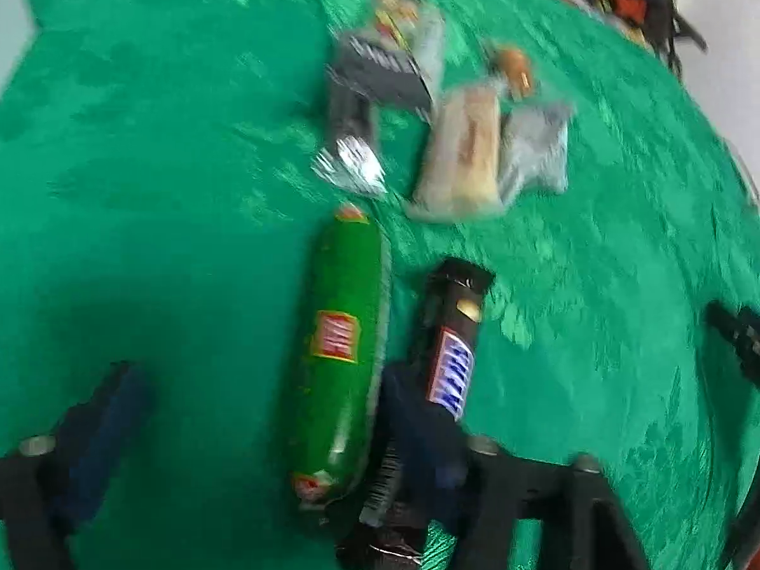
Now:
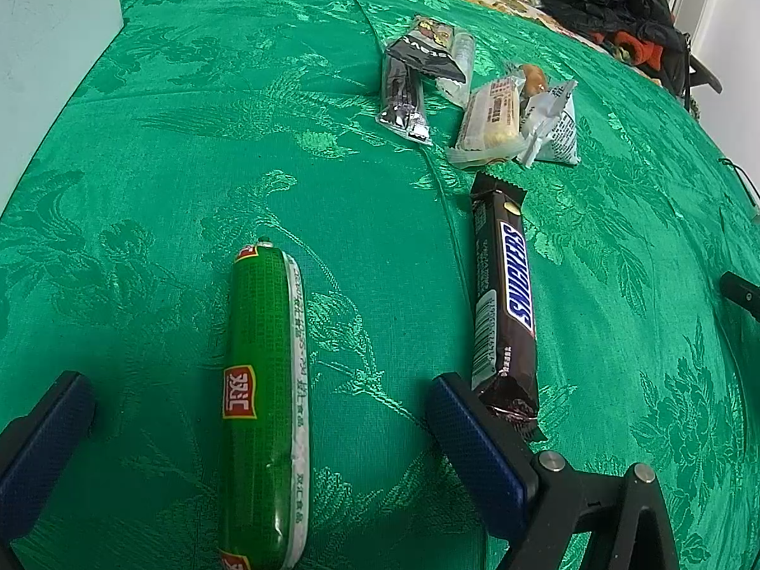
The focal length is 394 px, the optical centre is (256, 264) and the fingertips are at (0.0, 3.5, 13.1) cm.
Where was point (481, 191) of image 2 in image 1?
[436, 277]
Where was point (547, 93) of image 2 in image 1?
[534, 109]
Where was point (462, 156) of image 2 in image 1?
[422, 214]
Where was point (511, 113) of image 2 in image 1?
[488, 151]
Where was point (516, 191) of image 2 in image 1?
[480, 274]
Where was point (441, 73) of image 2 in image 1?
[402, 100]
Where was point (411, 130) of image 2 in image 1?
[358, 175]
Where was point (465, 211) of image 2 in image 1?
[418, 293]
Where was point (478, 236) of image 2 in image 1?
[422, 336]
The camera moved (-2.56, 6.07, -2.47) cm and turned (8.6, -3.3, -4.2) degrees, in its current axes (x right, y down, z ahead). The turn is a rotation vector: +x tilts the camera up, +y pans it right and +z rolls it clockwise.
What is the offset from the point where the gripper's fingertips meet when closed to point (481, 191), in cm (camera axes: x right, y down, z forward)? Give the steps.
Match in image 1: (436, 277)
Lens distortion: large, but it has little effect on this depth
Corrected for the turn = (436, 277) rotated by (-8.6, 3.3, 4.2) degrees = (464, 353)
Shift in y = 353 - 191 = 162 px
Pixels from centre = 353 - 264 = 89 px
Depth = (focal length · move down - pixels from centre · move ahead) / shift = (394 · 6.07 - 89 · (-2.47)) / 162 = (2391.58 - (-219.83)) / 162 = 2611.41 / 162 = 16.1 cm
Right of the camera ≈ 10.5 cm
Down from the camera ≈ -3.4 cm
From the fingertips = (right, down, depth) - fingertips = (10.5, -3.4, 16.1) - (0.0, 3.5, 13.1) = (10.5, -6.9, 3.0) cm
Would the fingertips close on that exact spot? no
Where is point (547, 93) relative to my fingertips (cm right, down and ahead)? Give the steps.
Match in image 1: (534, 109)
Lens distortion: too large to triangulate
Depth ≈ 16.7 cm
Right of the camera ≈ 17.0 cm
Down from the camera ≈ -10.0 cm
From the fingertips = (right, down, depth) - fingertips = (17.0, -10.0, 16.7) - (0.0, 3.5, 13.1) = (17.0, -13.5, 3.6) cm
Would the fingertips close on that exact spot? no
